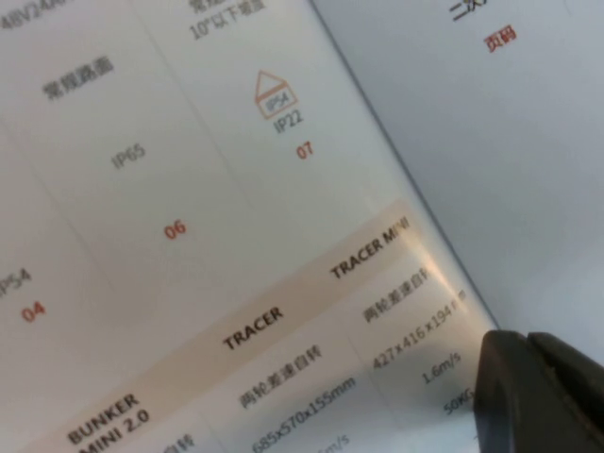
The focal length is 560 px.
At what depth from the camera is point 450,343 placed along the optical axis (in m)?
0.111

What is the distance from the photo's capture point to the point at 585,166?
0.400 ft

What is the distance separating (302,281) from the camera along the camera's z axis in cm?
10.5

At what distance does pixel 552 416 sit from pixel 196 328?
0.059 meters

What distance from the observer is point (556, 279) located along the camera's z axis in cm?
12.0

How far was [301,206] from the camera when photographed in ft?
0.348

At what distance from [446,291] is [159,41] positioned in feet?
0.237

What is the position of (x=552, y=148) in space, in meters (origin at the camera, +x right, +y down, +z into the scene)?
(0.052, -0.017, 0.120)

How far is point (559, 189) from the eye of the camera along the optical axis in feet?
0.394

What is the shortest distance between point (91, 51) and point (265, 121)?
0.033 metres

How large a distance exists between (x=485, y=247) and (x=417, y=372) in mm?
29

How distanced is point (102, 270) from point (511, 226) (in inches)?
3.19

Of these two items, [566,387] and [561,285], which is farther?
[561,285]

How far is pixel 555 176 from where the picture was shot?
0.120m

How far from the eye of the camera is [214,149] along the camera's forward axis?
103 mm

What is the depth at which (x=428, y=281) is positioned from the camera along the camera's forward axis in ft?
0.365

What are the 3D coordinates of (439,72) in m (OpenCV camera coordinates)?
(0.028, -0.032, 0.115)

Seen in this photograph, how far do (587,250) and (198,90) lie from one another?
87 mm

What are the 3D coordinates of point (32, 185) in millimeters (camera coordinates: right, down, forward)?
(-47, -8, 99)
